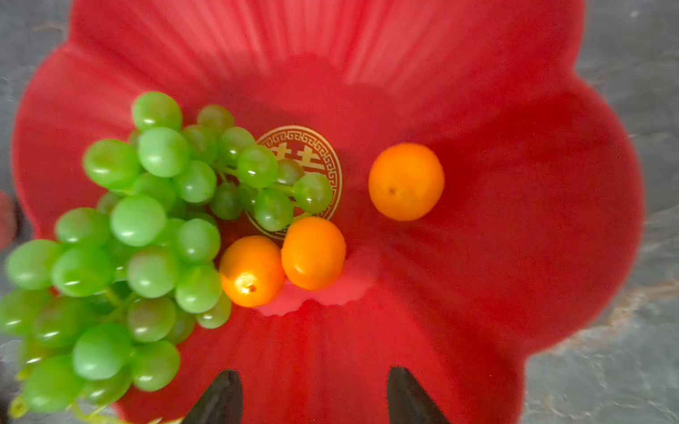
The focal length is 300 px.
**Question:** Between the point at <239, 340> and the point at <488, 32>, which is at greater depth?
**Answer:** The point at <239, 340>

**Question:** Answer this for the image: the point at <240, 73> closer to the camera than the point at <476, 421>? Yes or no?
**Answer:** No

**Question:** Depth estimate for the red flower-shaped fruit bowl at <496, 224>, please. I need it in meters.
**Answer:** 0.122 meters

**Question:** How far are the point at <279, 323> and the red flower-shaped fruit bowl at <496, 224> from each other (meters)?
**Answer:** 0.112 meters

